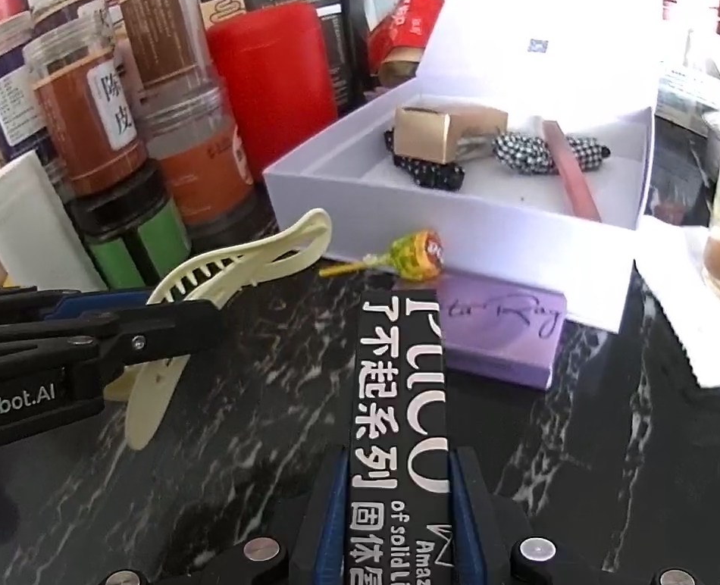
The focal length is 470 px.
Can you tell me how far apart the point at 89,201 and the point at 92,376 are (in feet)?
0.73

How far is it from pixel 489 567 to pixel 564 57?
410 mm

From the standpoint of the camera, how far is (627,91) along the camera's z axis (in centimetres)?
31.6

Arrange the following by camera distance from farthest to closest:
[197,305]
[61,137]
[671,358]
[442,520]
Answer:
1. [61,137]
2. [671,358]
3. [197,305]
4. [442,520]

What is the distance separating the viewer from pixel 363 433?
0.375ft

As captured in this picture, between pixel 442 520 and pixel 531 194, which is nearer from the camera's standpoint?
pixel 442 520

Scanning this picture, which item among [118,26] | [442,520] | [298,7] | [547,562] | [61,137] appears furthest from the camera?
[298,7]

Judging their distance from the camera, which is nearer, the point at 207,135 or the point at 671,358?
the point at 671,358

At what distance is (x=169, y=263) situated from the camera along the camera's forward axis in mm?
310

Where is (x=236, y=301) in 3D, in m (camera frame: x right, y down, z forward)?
(-0.077, 0.005, 0.284)

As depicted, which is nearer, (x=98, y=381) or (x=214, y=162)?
(x=98, y=381)

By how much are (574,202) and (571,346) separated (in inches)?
4.42

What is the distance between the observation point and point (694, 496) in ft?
0.45

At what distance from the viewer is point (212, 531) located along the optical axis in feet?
0.55

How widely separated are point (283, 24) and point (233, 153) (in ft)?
0.37

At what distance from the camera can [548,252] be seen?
20.8cm

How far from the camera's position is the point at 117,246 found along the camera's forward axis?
0.927 feet

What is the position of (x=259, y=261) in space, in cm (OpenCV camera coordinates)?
(-3.7, -1.2, 17.0)

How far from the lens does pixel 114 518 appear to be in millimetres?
178

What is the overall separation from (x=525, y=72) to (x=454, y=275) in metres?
0.24

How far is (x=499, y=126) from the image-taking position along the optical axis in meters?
0.36

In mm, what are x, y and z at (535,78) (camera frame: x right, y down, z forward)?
(147, -190, 356)

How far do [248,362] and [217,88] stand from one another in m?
0.21
